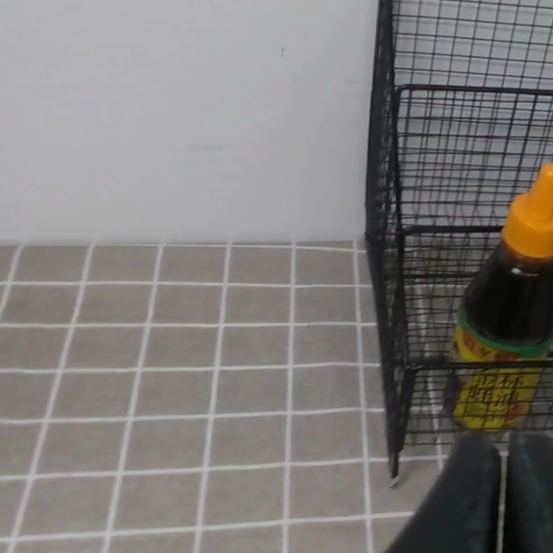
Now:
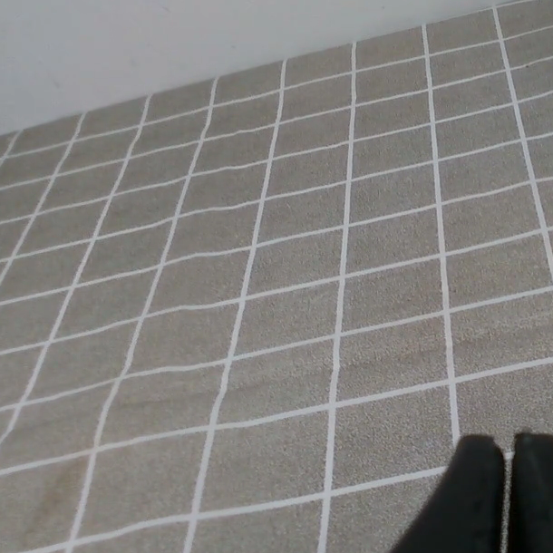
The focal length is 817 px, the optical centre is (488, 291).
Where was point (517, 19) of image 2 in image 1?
[310, 267]
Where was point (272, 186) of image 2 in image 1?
[59, 405]
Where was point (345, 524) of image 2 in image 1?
out of view
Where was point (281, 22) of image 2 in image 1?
[96, 214]
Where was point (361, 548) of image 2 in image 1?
out of view
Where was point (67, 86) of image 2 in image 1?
out of view
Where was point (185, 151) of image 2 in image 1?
out of view
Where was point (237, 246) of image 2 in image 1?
[16, 471]
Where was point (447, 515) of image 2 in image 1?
on the gripper
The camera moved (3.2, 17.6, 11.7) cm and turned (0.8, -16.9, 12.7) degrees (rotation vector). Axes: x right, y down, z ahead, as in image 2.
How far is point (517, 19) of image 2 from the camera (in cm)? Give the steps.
In image 1: (310, 267)
Lens distortion: small
Corrected for the turn = (310, 267) rotated by (-0.8, 16.9, -12.7) degrees = (552, 291)
Parallax in y = 291 - 19 = 272 px
Pixels from centre = 291 - 291 = 0 px
Depth = (focal length * move down - pixels from centre * move ahead) / parallax = (817 * 17.6 - 0 * 11.7) / 272 = (14379.2 - 0) / 272 = 14379.2 / 272 = 52.9 cm
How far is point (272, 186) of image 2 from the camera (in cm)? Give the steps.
In image 1: (59, 405)
Lens distortion: small
Corrected for the turn = (59, 405) rotated by (-0.8, 16.9, -12.7) degrees = (362, 463)
Parallax in y = 463 - 186 = 277 px
Pixels from centre = 463 - 291 = 172 px
Depth = (focal length * move down - pixels from centre * move ahead) / parallax = (817 * 17.6 - 172 * 11.7) / 277 = (14379.2 - 2012.4) / 277 = 12366.8 / 277 = 44.6 cm
